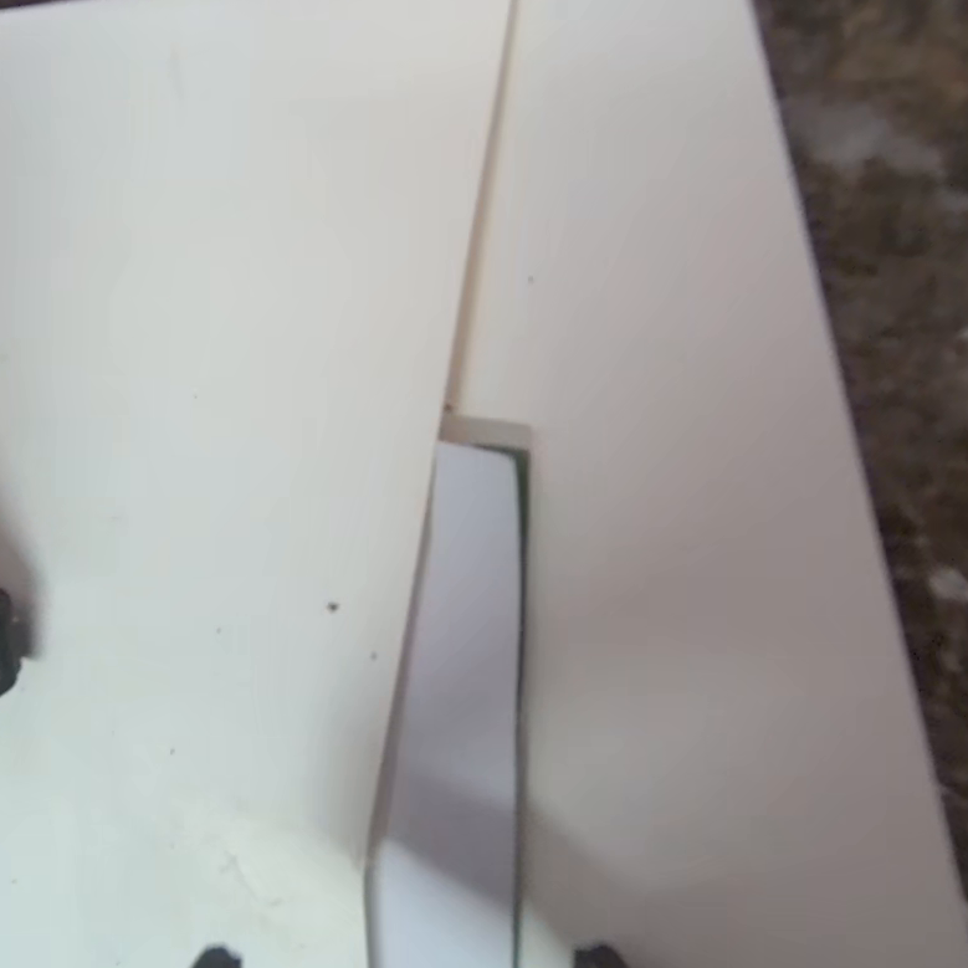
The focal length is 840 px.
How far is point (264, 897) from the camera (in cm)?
13.3
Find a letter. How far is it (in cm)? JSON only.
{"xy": [476, 672], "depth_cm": 11.2}
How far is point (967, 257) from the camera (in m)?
0.085
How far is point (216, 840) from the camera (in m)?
0.135
